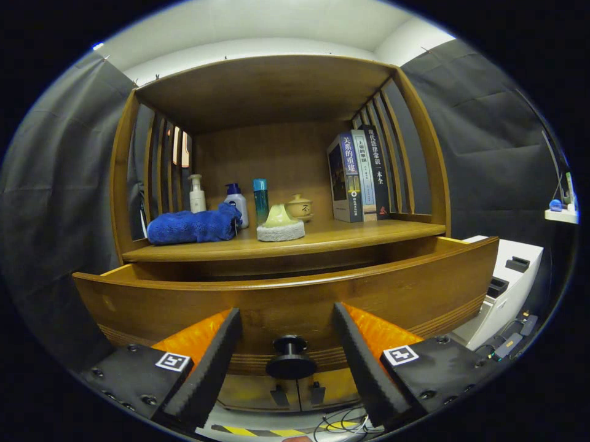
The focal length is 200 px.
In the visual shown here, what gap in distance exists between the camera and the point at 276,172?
0.625 meters

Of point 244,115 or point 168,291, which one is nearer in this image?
point 168,291

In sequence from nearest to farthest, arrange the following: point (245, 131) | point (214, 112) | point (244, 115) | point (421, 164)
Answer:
point (214, 112) → point (244, 115) → point (245, 131) → point (421, 164)

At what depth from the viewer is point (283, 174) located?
2.056 feet

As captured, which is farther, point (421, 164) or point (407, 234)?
point (421, 164)

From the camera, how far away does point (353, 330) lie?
101mm

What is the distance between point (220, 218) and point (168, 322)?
0.233 metres

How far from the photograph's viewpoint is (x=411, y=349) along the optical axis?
62 mm

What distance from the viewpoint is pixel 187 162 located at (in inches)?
22.35

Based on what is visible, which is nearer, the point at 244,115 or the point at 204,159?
the point at 244,115

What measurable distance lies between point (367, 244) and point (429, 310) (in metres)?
0.139

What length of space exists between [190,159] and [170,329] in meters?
0.612

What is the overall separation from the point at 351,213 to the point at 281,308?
36.7 centimetres

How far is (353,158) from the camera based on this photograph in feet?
1.469

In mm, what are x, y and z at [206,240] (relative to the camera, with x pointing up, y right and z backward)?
(-41, -163, -343)

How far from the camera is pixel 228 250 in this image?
265mm

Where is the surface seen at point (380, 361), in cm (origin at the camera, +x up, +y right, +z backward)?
(-7.6, 4.2, -6.6)

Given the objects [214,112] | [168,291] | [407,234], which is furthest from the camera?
[214,112]

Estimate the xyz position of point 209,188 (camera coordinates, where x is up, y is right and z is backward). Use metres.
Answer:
(0.129, -0.282, -0.622)

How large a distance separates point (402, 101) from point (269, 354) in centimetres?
155.5

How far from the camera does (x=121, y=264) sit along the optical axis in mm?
240

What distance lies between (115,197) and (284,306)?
33.2cm

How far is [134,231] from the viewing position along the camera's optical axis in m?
0.885
